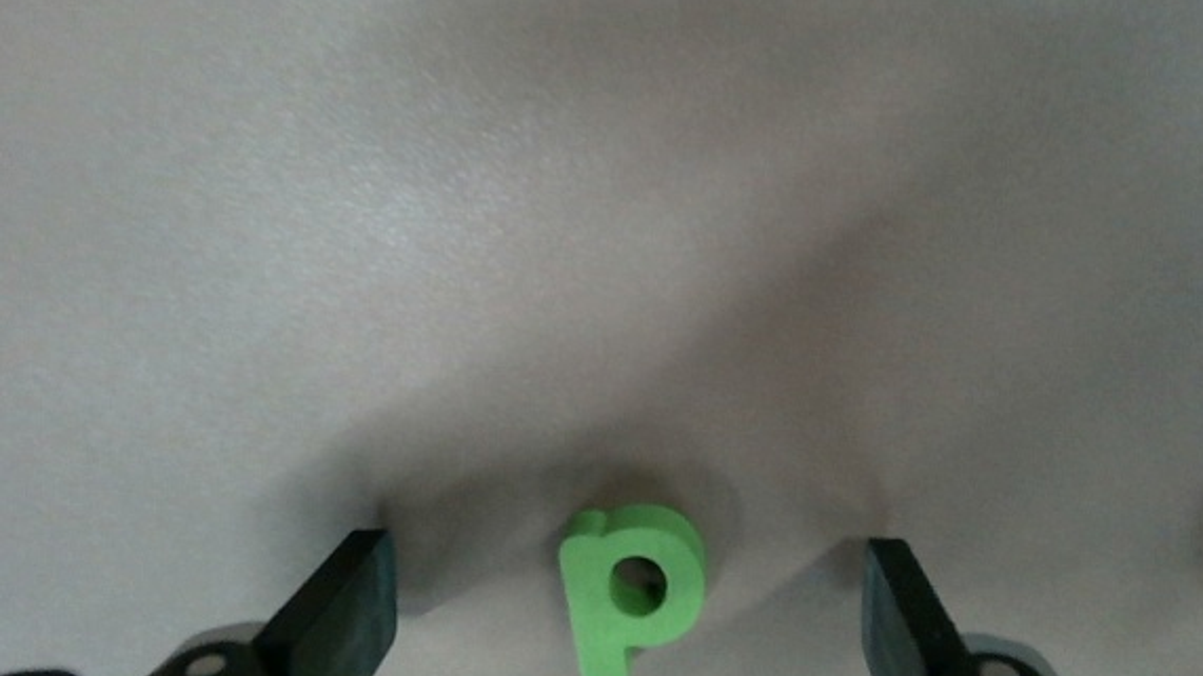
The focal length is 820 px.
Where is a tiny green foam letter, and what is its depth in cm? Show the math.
Position in the image: (620, 618)
Endpoints: (566, 604), (705, 590)
Apparent size = sqrt((705 - 566)**2 + (604 - 590)**2) = 140 px
Actual size ~ 2.4 cm
Depth = focal length * actual size / apparent size = 820 * 2.4 / 140 = 14.1 cm
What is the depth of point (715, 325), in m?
0.140
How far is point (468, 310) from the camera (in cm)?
14.0
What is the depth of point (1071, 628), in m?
0.153
